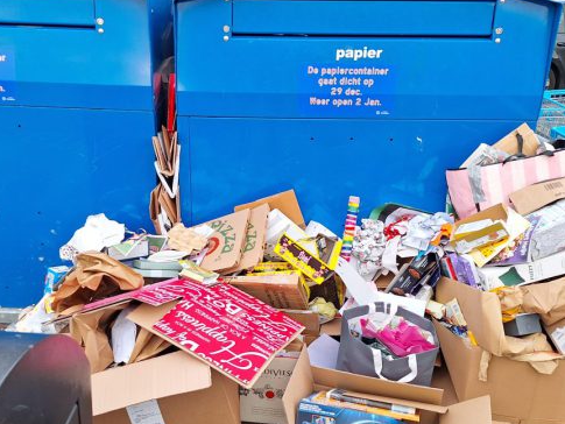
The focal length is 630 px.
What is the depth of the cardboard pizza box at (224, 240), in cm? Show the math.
Opposite edges: (229, 213), (219, 274)
Actual span: about 29.5 cm
Span in the image = sqrt((229 - 219)^2 + (274 - 213)^2) = 62 px
Distance from the camera = focal length * actual span / span in the image = 630 * 29.5 / 62 = 299.8 cm
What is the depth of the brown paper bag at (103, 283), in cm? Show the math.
Opposite edges: (51, 307), (141, 275)
Actual span: about 41.3 cm
Span in the image = sqrt((141 - 51)^2 + (307 - 275)^2) = 96 px
Distance from the camera = focal length * actual span / span in the image = 630 * 41.3 / 96 = 271.0 cm
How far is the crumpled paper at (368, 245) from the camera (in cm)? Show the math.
Opposite edges: (374, 219), (366, 279)
Actual span: about 29.6 cm
Span in the image = sqrt((374 - 366)^2 + (279 - 219)^2) = 61 px
Distance from the camera = focal length * actual span / span in the image = 630 * 29.6 / 61 = 305.7 cm
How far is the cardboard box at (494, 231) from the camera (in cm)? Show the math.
Opposite edges: (456, 253), (518, 213)
Actual span: about 33.3 cm
Span in the image = sqrt((518 - 456)^2 + (253 - 213)^2) = 74 px
Distance from the camera = focal length * actual span / span in the image = 630 * 33.3 / 74 = 283.5 cm
